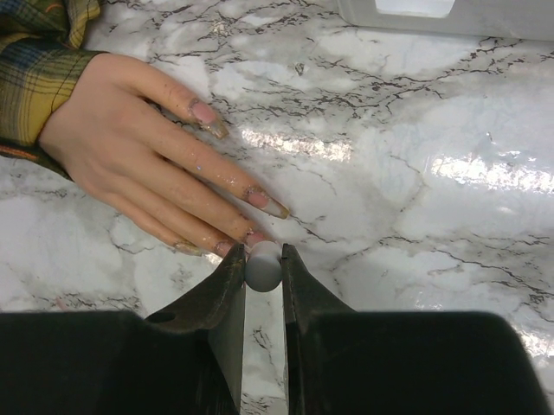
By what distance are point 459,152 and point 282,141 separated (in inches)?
3.46

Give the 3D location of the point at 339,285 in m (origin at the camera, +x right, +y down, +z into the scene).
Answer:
(0.032, 0.040, 0.179)

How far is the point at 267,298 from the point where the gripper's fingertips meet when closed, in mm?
53

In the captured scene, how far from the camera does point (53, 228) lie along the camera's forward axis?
243 millimetres

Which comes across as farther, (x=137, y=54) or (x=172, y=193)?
(x=137, y=54)

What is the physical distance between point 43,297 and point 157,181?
151 mm

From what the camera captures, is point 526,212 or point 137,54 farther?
point 137,54

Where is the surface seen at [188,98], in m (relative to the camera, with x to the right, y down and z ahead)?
(-0.050, -0.060, 0.184)

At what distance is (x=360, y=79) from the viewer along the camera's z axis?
172 mm

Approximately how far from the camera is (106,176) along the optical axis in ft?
0.63

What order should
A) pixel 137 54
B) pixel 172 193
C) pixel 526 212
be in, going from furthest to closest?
pixel 137 54
pixel 172 193
pixel 526 212

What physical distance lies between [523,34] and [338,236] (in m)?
0.12

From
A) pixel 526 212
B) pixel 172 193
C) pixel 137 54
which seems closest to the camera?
pixel 526 212

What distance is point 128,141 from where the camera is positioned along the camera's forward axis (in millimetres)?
181

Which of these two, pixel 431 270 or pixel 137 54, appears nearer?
pixel 431 270

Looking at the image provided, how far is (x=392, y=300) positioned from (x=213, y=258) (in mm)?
103

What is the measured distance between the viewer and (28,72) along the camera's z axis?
0.19 m

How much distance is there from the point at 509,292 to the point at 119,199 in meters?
0.21

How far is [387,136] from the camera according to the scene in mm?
169

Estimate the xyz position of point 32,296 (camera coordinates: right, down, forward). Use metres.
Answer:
(-0.186, 0.066, 0.252)

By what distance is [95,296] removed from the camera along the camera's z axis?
233mm

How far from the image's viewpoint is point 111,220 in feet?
0.74

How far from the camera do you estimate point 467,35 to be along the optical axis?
0.15 meters

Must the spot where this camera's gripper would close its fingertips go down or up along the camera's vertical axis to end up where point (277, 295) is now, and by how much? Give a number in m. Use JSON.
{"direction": "down", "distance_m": 0.028}

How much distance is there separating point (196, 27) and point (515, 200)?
193 millimetres

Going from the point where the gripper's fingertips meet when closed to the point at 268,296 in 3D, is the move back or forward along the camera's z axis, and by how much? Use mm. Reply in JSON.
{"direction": "forward", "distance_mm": 43}

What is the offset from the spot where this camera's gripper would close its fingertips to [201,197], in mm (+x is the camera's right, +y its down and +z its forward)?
(-35, -26, 31)
